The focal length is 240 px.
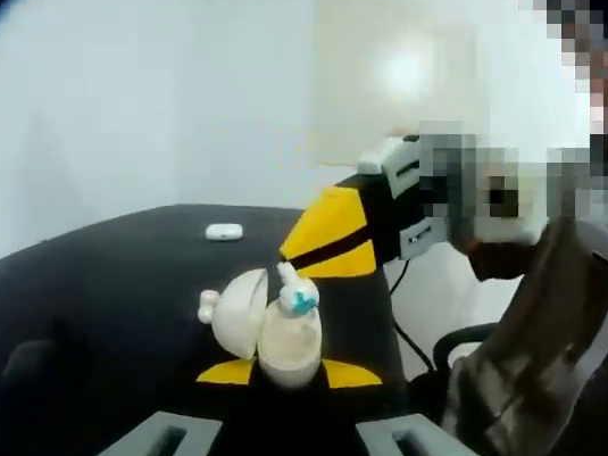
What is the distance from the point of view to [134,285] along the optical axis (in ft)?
0.624

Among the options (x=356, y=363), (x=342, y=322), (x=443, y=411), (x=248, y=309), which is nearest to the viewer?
(x=248, y=309)

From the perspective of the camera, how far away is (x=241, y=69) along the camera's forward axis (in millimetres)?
708

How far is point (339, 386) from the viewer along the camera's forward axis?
0.081 meters

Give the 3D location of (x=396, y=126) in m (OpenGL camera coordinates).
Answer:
(0.289, 0.321, -0.671)

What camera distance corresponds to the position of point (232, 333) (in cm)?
9.4

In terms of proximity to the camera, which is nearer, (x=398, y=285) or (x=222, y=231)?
(x=222, y=231)

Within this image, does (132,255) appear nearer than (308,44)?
Yes

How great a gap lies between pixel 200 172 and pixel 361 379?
2.862ft

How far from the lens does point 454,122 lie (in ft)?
2.027

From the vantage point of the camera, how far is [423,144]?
0.126 metres

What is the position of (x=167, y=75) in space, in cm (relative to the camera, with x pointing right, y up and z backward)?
(-48.7, 58.1, -65.4)

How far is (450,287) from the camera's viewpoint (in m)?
0.712

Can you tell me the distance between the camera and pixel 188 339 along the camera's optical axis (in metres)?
0.131

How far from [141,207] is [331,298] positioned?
0.753m

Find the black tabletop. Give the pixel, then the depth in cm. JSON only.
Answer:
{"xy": [90, 288], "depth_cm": 16.9}

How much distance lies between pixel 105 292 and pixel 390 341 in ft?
0.831

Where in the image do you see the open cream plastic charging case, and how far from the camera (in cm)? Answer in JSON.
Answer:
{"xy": [266, 328], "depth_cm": 9.6}

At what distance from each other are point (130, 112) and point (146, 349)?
0.772 m
